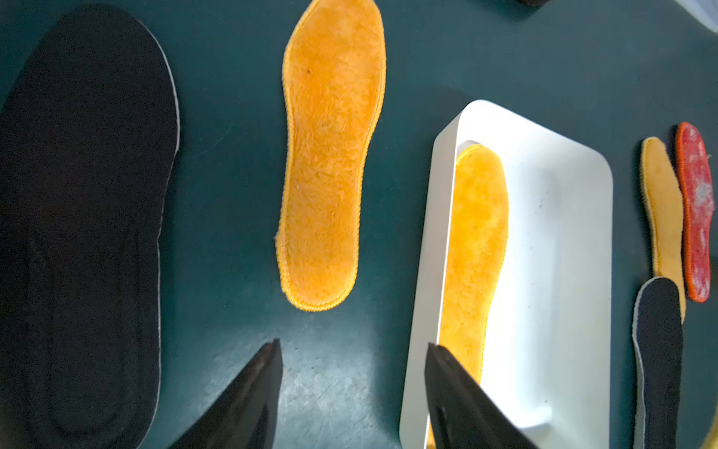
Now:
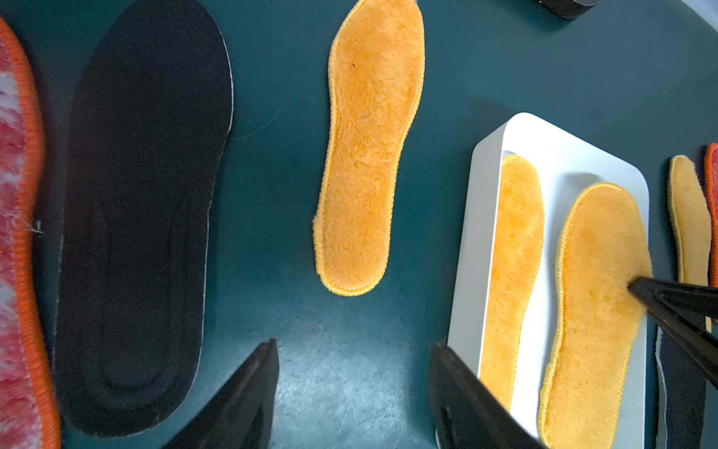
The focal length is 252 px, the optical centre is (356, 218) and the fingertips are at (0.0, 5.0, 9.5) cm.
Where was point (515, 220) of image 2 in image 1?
[478, 211]
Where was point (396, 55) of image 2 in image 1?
[355, 57]
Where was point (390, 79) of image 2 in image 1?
[349, 83]
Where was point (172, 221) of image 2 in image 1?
[119, 252]
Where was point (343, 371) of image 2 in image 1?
[316, 387]
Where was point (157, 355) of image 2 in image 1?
[113, 395]
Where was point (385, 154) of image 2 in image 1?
[348, 162]
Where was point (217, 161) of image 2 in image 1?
[165, 186]
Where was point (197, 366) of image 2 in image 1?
[156, 401]
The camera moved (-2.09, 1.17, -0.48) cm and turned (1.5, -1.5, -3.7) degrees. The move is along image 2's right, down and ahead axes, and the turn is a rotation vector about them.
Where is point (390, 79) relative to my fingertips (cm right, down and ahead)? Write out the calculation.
Same point in image 1: (349, 83)
Lens distortion: small
Corrected for the turn = (349, 83) rotated by (-1.5, 1.5, 3.7) degrees = (364, 91)
Shift in x = 364 − 390 = -26 px
Pixels from centre = 364 − 356 = 8 px
Depth = (focal length × move right − pixels from centre × move ahead) ÷ shift = (252 × (-2.09) − 8 × (-0.48)) ÷ (-26) = (-526.68 − (-3.84)) ÷ (-26) = -522.84 ÷ (-26) = 20.1 cm
Right of the camera ≈ 2.7 cm
Down from the camera ≈ -10.4 cm
Offset = (right, down, depth) − fingertips = (2.7, -10.4, 20.1) − (0.0, 5.0, 9.5) = (2.7, -15.4, 10.6) cm
Is that point where the fingertips would close? no
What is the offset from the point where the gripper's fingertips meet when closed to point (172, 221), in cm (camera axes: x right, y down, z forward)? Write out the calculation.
Same point in image 1: (119, 252)
Lens distortion: small
Corrected for the turn = (119, 252) rotated by (-1.5, 1.5, 3.7) degrees = (129, 243)
Shift in x = 129 − 172 = -43 px
Pixels from centre = 129 − 356 = -227 px
Depth = (focal length × move right − pixels from centre × move ahead) ÷ shift = (252 × (-2.09) − (-227) × (-0.48)) ÷ (-43) = (-526.68 − 108.96) ÷ (-43) = -635.64 ÷ (-43) = 14.8 cm
Right of the camera = (x − centre x) × depth ÷ focal length = (172 − 356) × 14.8 ÷ 252 = -10.8 cm
Down from the camera = (y − centre y) × depth ÷ focal length = (221 − 218) × 14.8 ÷ 252 = 0.2 cm
Offset = (right, down, depth) − fingertips = (-10.8, 0.2, 14.8) − (0.0, 5.0, 9.5) = (-10.8, -4.8, 5.3) cm
Is that point where the fingertips would close? no
